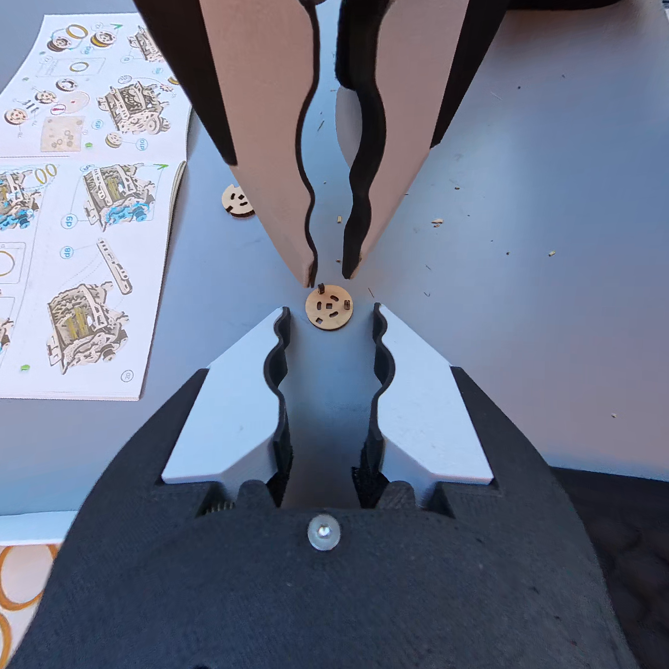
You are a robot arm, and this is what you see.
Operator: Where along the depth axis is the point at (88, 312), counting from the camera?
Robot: It's about 15.9cm away.
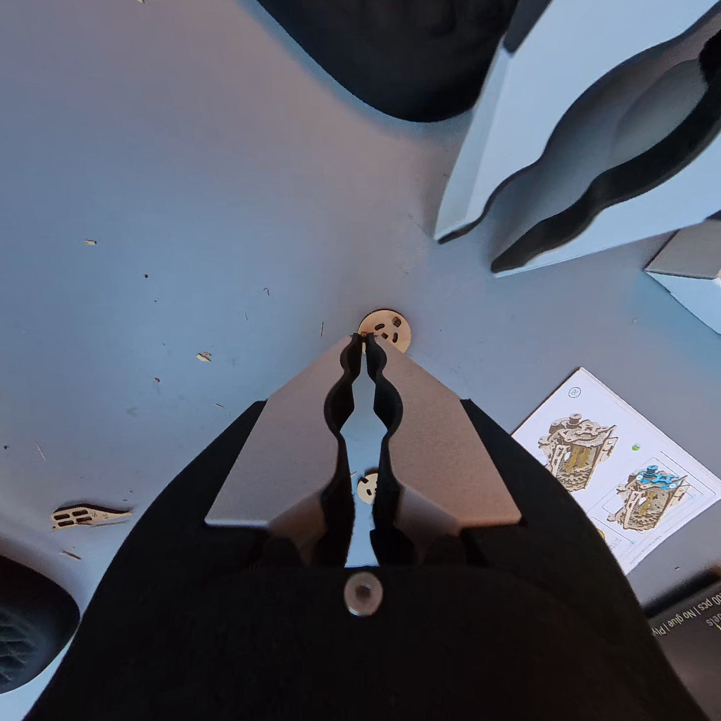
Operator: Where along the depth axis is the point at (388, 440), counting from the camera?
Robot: It's about 8.3cm away.
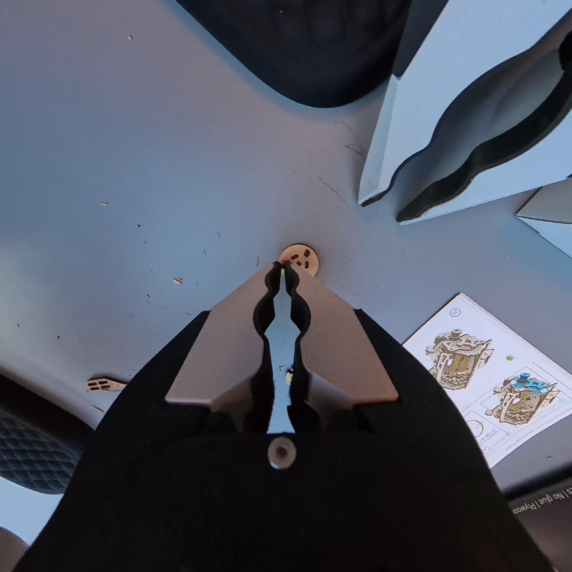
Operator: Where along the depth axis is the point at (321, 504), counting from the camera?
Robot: It's about 4.3cm away.
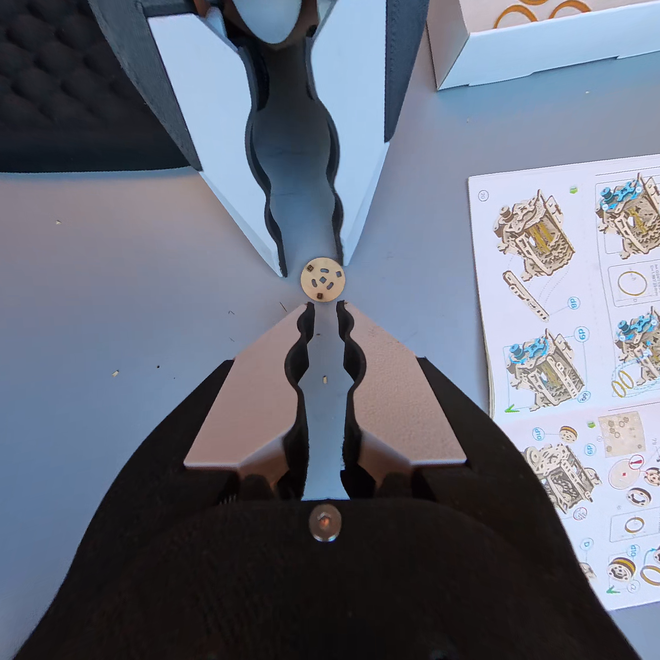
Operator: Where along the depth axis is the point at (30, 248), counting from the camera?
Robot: It's about 15.4cm away.
